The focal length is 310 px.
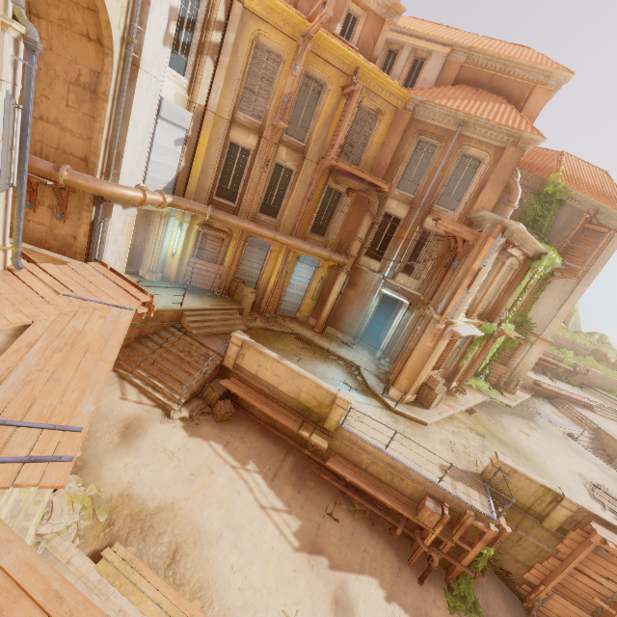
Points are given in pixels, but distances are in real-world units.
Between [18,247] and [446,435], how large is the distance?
52.9ft

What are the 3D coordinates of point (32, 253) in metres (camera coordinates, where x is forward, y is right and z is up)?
(10.85, -9.72, 1.95)

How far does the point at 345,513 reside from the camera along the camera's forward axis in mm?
11227

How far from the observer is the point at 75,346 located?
5.57 m

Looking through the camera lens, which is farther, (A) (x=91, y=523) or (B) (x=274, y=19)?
(B) (x=274, y=19)

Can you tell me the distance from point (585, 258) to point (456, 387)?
35.6 ft

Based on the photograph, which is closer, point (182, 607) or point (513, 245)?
point (182, 607)

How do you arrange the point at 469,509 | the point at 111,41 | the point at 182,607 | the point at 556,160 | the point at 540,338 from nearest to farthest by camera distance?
the point at 182,607
the point at 111,41
the point at 469,509
the point at 556,160
the point at 540,338

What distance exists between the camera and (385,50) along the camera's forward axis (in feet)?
57.9

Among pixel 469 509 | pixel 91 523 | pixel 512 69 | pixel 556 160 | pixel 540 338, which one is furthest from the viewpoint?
pixel 540 338

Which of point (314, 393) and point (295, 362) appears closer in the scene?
point (314, 393)

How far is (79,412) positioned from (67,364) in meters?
1.13

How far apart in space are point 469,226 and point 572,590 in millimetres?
15098

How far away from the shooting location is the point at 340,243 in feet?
57.3

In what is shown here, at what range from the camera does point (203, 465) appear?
10312 mm

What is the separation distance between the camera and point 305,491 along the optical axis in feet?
37.1

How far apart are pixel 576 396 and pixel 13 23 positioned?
34.8 m

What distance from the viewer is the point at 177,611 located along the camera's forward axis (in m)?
6.85

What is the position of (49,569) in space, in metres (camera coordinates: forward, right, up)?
(3.64, -3.05, -3.07)

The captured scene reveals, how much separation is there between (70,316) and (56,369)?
173 centimetres

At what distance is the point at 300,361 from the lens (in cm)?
1486

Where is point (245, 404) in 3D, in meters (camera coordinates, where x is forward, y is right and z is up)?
(12.77, -2.61, -3.97)

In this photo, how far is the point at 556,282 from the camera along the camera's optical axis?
19.9 m
